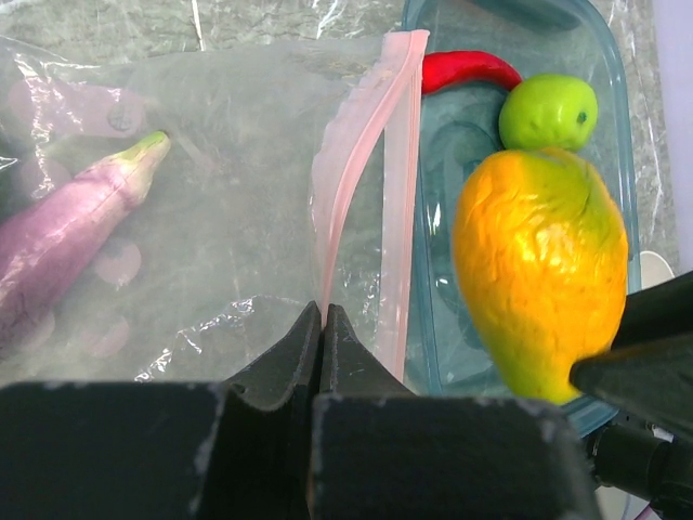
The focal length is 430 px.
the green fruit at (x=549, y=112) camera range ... 34.9 cm
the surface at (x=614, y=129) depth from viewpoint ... 50.7 cm
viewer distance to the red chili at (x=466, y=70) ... 36.2 cm
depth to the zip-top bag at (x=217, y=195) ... 28.5 cm
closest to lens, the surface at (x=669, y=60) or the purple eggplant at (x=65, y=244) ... The purple eggplant at (x=65, y=244)
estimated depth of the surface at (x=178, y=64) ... 27.6 cm
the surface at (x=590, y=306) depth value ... 15.5 cm
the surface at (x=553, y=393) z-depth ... 17.3 cm
